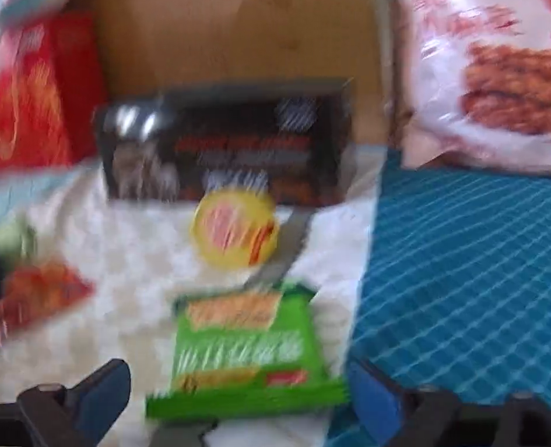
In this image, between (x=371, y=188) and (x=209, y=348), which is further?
(x=371, y=188)

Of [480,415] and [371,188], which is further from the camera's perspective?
[371,188]

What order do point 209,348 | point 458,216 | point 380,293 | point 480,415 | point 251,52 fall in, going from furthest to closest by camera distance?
point 251,52
point 458,216
point 380,293
point 209,348
point 480,415

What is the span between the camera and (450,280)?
21.2cm

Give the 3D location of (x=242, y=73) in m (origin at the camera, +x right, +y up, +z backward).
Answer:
(-0.038, 0.187, -0.514)

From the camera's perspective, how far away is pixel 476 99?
32.9 cm

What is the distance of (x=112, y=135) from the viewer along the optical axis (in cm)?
33.8

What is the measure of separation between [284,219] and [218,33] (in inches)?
12.15

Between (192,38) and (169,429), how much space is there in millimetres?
479

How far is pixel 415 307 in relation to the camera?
19.5 centimetres

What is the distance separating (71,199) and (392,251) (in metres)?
0.30

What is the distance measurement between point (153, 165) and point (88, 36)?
1.005ft

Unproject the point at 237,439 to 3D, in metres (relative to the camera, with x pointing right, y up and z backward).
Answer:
(-0.012, -0.074, -0.136)

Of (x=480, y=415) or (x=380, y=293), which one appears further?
(x=380, y=293)

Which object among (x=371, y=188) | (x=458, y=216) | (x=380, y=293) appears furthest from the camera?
(x=371, y=188)

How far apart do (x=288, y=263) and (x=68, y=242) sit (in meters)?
0.17

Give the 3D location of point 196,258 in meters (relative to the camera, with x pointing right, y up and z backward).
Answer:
(-0.048, -0.021, -0.260)

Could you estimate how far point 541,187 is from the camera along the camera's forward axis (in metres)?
0.29

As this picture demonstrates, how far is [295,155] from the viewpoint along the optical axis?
0.30 meters

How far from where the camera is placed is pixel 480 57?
0.32 meters

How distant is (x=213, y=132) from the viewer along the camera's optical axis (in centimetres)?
31.1

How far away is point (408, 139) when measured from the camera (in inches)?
14.83

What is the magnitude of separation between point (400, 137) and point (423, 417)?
0.43 metres
